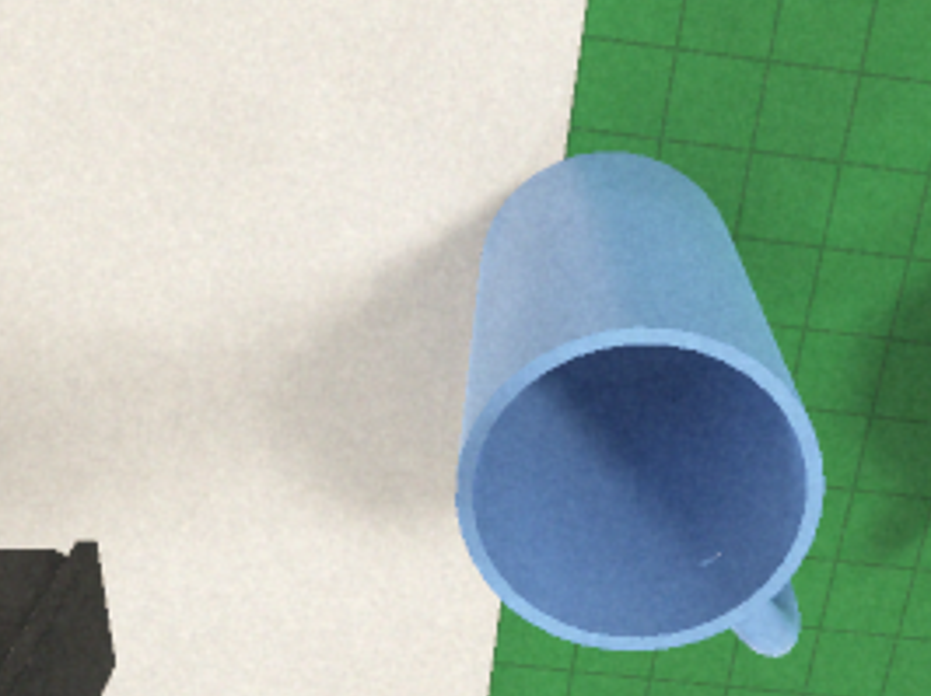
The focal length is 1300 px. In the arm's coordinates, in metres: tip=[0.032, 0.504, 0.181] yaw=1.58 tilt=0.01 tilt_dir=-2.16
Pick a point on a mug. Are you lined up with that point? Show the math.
Mug: at (638, 435)
Where the gripper would land: (538, 86)
Gap right in the picture ≈ 0.022 m
Gap up in the picture ≈ -0.078 m
Picture right, in the arm's axes = (cos(yaw), sin(yaw)) = (cos(1.58), sin(1.58)) = (-0.009, 1.000)
Picture up, in the arm's axes = (-sin(yaw), cos(yaw)) = (-1.000, -0.009)
Move = gap right * picture right + gap up * picture up = 0.022 * (-0.009, 1.000) + (-0.078) * (-1.000, -0.009) = (0.078, 0.023) m
Goal = tip + move = (0.032, 0.504) + (0.078, 0.023) = (0.110, 0.527) m
Distance to move = sqrt(0.078^2 + 0.023^2) = 0.081 m
Lined up (within 0.02 m)? 0.081 >= 0.02, so no
